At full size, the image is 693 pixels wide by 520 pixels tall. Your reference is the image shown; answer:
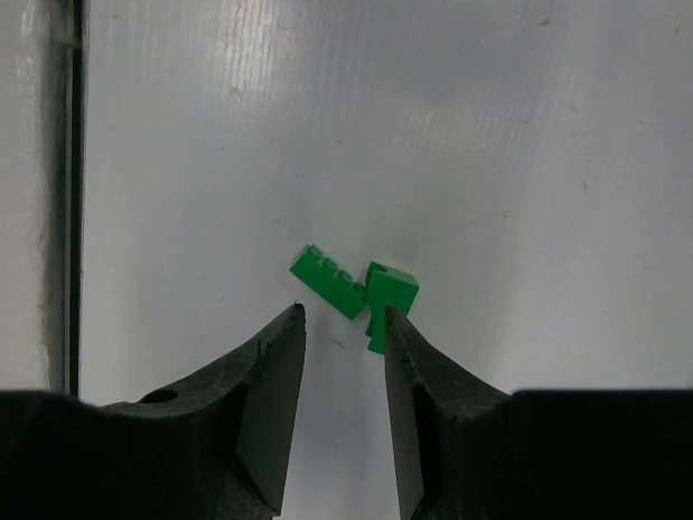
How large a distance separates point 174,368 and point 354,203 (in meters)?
0.106

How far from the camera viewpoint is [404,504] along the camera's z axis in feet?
0.311

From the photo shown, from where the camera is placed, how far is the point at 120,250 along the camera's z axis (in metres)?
0.180

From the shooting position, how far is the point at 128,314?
7.37 inches

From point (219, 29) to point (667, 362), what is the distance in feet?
0.769

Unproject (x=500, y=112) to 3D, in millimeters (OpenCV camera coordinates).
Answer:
(59, -57, 167)

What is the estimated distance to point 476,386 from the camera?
8.1 centimetres

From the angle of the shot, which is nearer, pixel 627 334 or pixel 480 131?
pixel 480 131

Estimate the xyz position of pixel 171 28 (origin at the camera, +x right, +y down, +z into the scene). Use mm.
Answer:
(-63, -84, 160)

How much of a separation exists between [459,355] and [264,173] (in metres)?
0.113

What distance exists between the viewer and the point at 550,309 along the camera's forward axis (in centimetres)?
18.7

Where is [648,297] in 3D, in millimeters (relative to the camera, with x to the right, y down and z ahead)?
(131, 16, 186)

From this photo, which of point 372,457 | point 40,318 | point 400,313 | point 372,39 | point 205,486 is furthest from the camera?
point 372,457

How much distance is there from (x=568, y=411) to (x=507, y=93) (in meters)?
0.159

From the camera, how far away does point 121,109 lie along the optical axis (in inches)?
6.57

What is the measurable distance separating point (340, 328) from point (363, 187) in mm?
60

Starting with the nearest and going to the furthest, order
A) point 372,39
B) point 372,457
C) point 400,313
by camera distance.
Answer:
1. point 400,313
2. point 372,39
3. point 372,457

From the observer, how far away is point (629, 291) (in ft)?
0.609

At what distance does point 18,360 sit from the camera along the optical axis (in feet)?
0.616

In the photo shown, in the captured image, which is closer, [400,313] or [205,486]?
[205,486]

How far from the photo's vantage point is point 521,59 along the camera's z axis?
163 millimetres

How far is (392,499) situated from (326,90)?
0.187 meters

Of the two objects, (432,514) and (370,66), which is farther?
(370,66)
